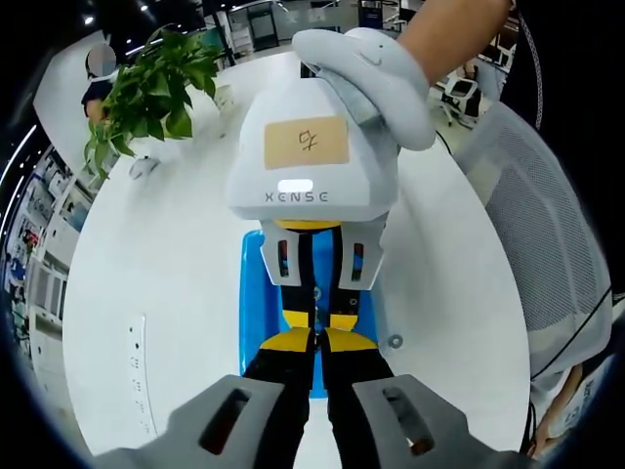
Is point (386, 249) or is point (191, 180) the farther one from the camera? point (191, 180)
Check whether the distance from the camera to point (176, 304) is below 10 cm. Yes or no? no
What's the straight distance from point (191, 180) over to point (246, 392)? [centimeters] 42.8 cm
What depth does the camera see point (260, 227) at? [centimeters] 28.5 cm
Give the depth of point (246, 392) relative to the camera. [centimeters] 5.0 cm
